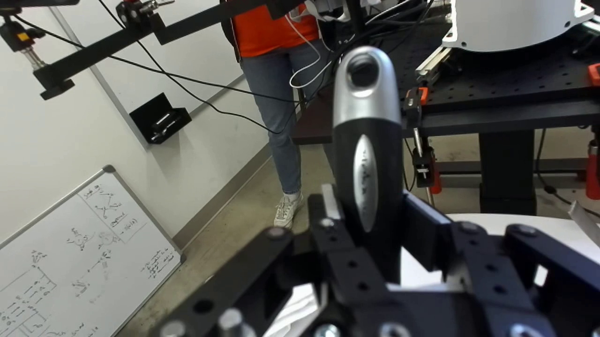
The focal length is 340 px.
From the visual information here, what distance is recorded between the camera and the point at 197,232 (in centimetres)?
198.6

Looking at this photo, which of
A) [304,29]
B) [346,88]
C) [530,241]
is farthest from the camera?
[304,29]

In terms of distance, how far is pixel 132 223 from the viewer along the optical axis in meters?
1.601

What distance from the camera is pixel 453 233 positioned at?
122mm

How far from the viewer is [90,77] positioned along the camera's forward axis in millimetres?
1408

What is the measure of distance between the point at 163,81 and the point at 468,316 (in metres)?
1.772

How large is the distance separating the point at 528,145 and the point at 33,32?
0.688 meters

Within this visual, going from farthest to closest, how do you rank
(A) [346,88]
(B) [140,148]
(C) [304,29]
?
1. (B) [140,148]
2. (C) [304,29]
3. (A) [346,88]

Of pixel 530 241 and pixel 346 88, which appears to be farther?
pixel 346 88

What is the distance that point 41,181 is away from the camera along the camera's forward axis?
1.315m

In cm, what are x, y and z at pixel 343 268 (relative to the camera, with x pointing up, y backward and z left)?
(-2.8, -9.7, -1.3)

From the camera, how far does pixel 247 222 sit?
2.013 metres

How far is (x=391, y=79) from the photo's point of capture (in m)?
0.147

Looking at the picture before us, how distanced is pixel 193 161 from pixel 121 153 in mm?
394

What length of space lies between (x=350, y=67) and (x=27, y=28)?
0.464 meters

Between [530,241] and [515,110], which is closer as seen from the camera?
[530,241]

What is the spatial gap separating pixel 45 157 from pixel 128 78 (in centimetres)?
46.2

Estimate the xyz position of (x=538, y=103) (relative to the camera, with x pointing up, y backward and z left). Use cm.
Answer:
(7.7, -40.7, -28.3)

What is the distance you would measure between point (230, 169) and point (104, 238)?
2.679 ft

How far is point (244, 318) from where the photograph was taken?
0.289 feet

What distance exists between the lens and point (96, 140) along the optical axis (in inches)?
57.45

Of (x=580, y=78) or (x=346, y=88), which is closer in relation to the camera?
(x=346, y=88)

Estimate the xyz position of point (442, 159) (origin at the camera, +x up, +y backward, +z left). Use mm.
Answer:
(47, -1747, -729)
